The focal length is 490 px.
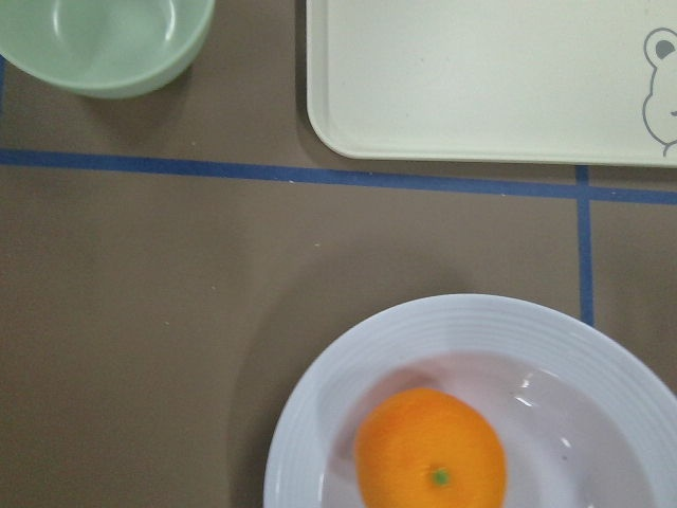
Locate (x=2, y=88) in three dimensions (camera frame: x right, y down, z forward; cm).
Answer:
(-21.7, -10.9, 31.6)

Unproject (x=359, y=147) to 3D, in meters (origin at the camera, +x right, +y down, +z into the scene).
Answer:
(0.014, -0.074, 0.333)

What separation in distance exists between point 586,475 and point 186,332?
0.903 ft

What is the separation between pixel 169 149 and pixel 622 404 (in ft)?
1.071

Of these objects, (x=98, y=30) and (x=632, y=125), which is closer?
(x=98, y=30)

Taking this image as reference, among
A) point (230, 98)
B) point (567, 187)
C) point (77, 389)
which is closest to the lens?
point (77, 389)

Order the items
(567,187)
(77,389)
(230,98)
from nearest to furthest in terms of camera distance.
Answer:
(77,389) < (230,98) < (567,187)

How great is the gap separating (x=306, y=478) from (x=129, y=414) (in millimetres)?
119

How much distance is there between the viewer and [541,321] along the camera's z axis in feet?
0.945

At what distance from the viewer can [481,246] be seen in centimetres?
34.4

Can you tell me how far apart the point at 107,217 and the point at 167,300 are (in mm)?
66

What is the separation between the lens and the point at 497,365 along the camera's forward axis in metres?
0.301

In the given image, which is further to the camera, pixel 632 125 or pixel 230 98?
pixel 632 125

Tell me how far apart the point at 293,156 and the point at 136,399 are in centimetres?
18.7

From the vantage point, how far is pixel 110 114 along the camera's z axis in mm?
322

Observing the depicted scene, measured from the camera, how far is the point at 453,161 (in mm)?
336

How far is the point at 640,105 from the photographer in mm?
366

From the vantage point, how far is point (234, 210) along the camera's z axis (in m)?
0.327

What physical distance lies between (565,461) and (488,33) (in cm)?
30.3

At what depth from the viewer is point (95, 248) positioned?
1.032 feet

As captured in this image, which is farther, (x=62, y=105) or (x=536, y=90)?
(x=536, y=90)

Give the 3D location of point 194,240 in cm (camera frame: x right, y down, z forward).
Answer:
(-9.5, -1.0, 32.2)

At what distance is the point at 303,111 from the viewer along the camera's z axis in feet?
1.107
